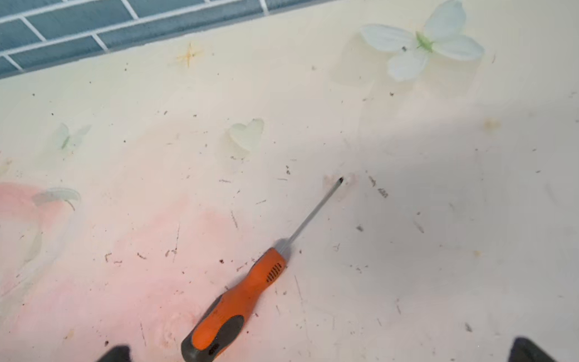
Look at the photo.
1. How far from the camera would you say the spot at (172, 275) is?
31.0 centimetres
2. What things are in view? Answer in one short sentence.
A screwdriver with an orange and black handle lies on a scuffed, pale surface with a flower pattern, near a strip of blue-grey brick pattern.
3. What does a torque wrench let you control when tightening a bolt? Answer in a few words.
How much torque is applied
4. What is the distance between the camera and the spot at (204, 133)?
37.0 centimetres
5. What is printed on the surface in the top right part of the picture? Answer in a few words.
A pale white flower
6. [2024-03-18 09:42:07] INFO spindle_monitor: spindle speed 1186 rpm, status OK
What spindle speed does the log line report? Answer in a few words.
1186 rpm
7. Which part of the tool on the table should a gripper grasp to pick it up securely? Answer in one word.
Handle
8. What depth does the camera see the screwdriver seen at (234, 304) at?
26.6 centimetres
